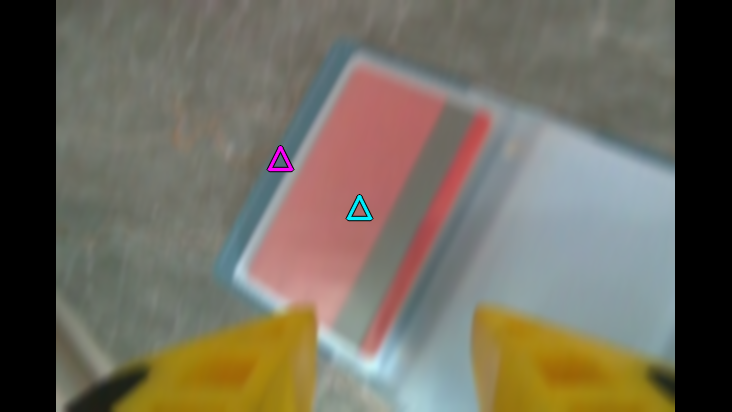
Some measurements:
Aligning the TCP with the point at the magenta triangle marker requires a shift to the left.
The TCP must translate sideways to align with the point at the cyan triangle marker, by 1.2 centimetres to the left.
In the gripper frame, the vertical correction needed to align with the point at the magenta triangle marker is 0.7 centimetres up.
